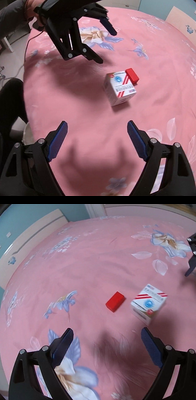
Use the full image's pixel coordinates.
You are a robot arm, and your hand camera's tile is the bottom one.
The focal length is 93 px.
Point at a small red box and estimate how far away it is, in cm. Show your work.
Location: (115, 301)
Edges: (108, 309), (122, 294)
Span in the image = √((122 − 108)² + (309 − 294)²) = 21 px
True span ≈ 4.2 cm
Depth = focal length × true span / span in the image = 93 × 4.2 / 21 = 18.6 cm
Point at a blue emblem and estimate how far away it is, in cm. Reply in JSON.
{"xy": [149, 304], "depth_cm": 13.6}
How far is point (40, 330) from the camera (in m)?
0.21
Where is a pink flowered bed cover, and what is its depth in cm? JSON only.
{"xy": [91, 264], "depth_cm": 28.3}
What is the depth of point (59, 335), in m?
0.20
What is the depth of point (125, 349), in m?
0.15
